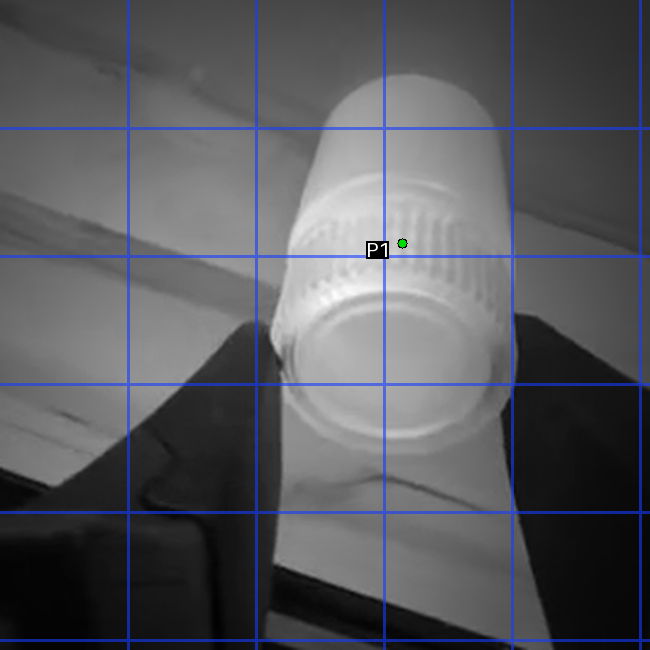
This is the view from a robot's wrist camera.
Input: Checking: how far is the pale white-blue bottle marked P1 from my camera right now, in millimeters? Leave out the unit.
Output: 97
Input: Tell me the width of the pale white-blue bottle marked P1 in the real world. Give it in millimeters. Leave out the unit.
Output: 30
